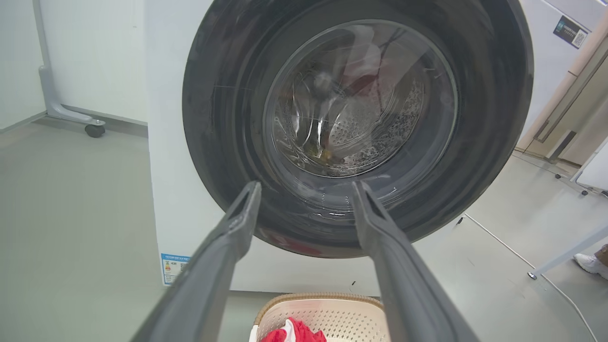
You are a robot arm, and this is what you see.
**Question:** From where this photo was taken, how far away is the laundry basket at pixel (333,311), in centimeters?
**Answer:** Depth: 51.8 cm.

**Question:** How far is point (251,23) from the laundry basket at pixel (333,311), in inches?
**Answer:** They're about 21.8 in apart.

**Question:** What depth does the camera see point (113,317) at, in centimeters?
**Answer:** Depth: 45.2 cm.

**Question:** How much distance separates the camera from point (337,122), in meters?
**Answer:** Around 0.392 m.

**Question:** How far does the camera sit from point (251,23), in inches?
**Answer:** Point (251,23) sits about 10.1 in away.

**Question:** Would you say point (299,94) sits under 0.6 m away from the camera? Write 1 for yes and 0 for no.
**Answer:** 1

